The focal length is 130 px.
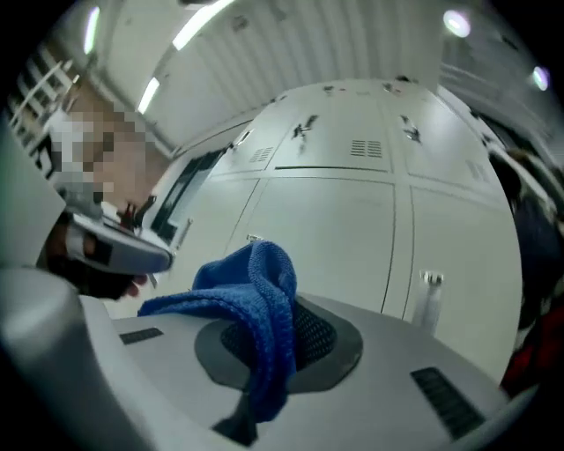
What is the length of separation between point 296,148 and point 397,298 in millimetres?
372

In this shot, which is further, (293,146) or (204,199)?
(204,199)

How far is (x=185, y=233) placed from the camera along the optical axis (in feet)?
1.204

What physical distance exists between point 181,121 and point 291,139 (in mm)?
3888

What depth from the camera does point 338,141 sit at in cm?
27.8

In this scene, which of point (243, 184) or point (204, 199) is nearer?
point (243, 184)

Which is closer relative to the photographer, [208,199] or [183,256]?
[183,256]

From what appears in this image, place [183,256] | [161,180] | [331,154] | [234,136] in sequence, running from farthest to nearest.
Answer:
1. [161,180]
2. [234,136]
3. [183,256]
4. [331,154]

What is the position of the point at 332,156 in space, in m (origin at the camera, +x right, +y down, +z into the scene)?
(0.110, -0.150, 0.264)

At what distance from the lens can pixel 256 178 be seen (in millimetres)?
331

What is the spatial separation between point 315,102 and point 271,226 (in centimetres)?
57.9

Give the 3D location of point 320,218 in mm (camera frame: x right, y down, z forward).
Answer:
(63, -11, 216)

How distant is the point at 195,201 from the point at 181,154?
4.389 meters

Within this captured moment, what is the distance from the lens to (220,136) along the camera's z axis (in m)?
2.337

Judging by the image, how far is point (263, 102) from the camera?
170.7 centimetres

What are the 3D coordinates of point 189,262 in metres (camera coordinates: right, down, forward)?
(-0.249, 0.102, 0.305)

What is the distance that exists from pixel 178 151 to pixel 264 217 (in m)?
4.995

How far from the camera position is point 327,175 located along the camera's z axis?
0.247 metres

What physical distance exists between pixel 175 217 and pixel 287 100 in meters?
2.948

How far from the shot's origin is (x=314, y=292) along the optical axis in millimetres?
172

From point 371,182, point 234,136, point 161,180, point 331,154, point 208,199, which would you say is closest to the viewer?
point 371,182

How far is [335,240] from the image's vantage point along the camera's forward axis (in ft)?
0.629

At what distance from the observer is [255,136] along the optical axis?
0.461m
